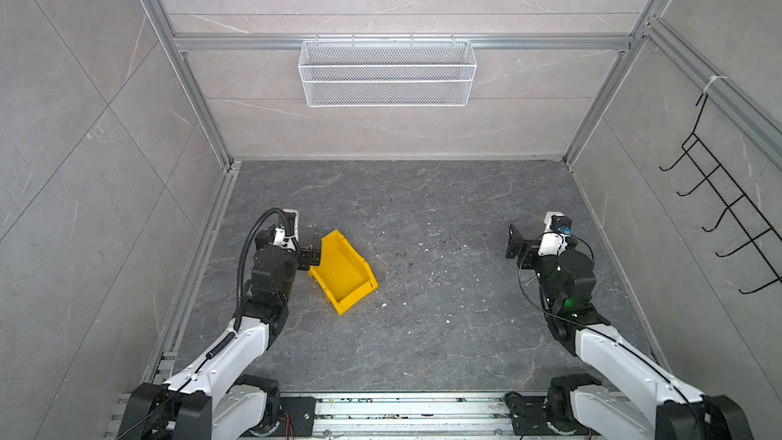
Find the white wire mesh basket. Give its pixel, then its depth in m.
(328, 78), 0.904 m
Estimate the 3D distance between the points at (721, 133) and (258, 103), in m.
1.145
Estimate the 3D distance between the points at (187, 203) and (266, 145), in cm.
32.1
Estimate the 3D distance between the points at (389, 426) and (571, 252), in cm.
50.7
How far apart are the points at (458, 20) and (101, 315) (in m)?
1.040
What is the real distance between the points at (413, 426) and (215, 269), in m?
0.627
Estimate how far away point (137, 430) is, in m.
0.410
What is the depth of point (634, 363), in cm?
51.2
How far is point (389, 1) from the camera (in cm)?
87.5
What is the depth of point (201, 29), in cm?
92.3
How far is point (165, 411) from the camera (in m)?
0.444
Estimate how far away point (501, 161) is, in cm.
124.7
